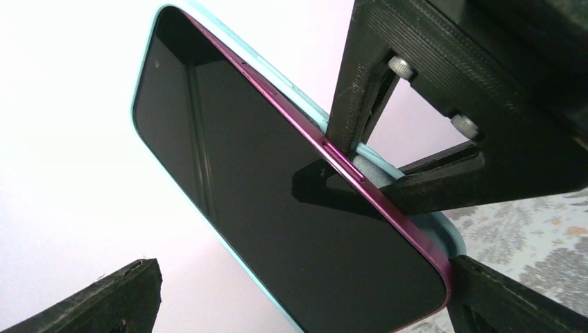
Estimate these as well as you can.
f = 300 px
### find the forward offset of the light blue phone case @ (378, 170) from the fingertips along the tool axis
About 2.2 cm, forward only.

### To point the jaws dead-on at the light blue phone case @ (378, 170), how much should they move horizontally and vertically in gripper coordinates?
It's 2.7 cm to the right and 2.6 cm up in the gripper's frame.

